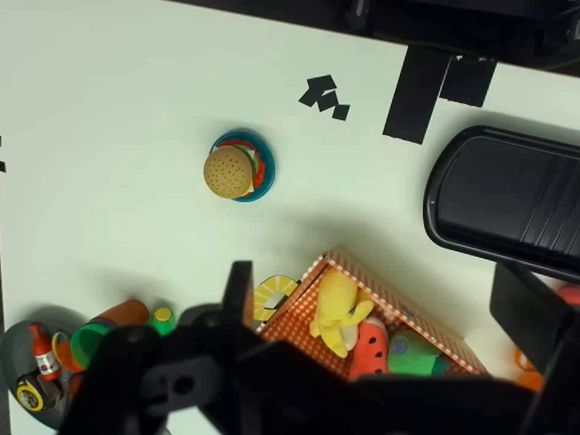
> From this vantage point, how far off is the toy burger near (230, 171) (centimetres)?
Roughly 57 centimetres from the viewpoint.
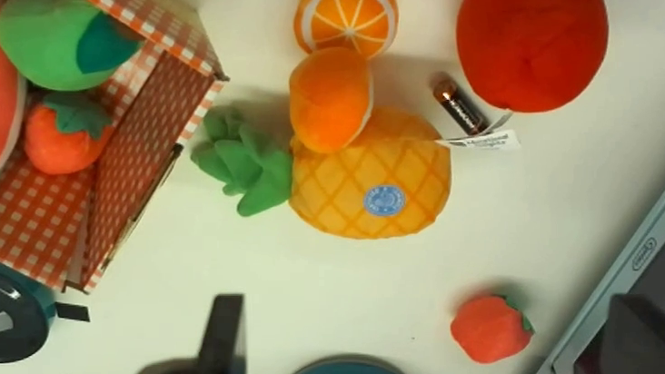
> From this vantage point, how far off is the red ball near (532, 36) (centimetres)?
Roughly 37 centimetres from the viewpoint.
